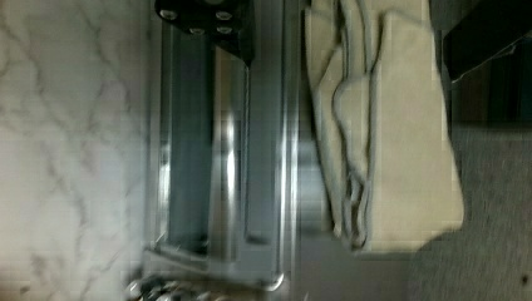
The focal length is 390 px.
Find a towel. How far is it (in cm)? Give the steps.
Position in the image: (395, 197)
Edges: (317, 134), (443, 111)
Size in pixels = √((443 − 317)² + (134 − 111)²) = 128 px
Actual size ≈ 10.5 cm
Distance = focal length × actual size / size in pixels = 390 × 10.5 / 128 = 32.0 cm
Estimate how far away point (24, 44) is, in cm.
37.1
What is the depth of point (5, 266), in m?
0.364
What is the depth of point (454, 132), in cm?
47.9
